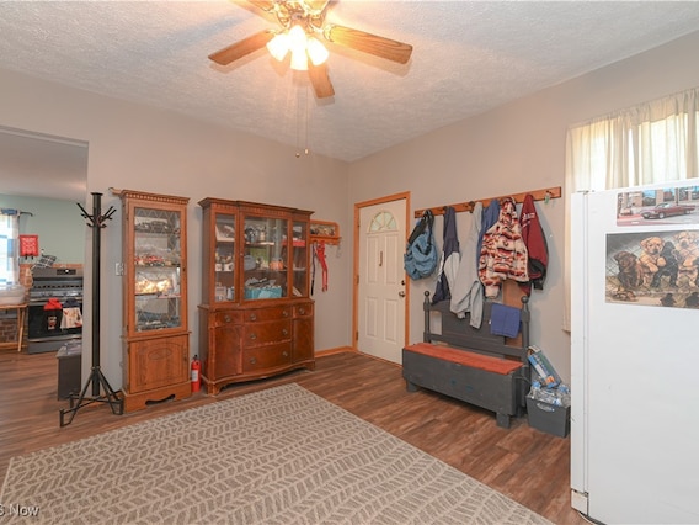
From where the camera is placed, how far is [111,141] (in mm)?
3198

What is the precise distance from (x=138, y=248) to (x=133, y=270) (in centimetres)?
24

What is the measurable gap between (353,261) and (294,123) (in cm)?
214

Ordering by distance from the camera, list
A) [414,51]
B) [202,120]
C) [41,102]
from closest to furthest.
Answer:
[414,51] → [41,102] → [202,120]

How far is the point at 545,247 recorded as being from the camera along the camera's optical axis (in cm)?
271

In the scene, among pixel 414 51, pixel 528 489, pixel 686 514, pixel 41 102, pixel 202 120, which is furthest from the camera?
pixel 202 120

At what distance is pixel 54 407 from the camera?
118 inches

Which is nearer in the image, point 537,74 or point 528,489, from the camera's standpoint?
point 528,489

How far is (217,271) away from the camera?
3.50 meters

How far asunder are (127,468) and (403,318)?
3014 mm

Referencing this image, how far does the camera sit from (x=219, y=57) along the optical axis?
6.45 feet

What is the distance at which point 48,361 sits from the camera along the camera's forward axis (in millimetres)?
4551

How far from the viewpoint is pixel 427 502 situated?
171cm

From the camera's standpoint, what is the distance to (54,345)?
5145 millimetres

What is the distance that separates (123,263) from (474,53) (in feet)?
12.0

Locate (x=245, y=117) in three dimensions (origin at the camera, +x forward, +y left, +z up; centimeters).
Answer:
(354, 115, 162)

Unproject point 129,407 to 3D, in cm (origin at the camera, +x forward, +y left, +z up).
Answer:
(289, 196, -130)

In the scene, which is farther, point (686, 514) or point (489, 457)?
point (489, 457)

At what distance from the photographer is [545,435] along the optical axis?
7.78 ft

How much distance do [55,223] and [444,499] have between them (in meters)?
8.13

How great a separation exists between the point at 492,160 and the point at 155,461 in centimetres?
381

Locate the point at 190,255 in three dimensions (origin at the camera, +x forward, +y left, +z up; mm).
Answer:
(3574, 1770, 75)

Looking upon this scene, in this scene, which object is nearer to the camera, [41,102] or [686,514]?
[686,514]
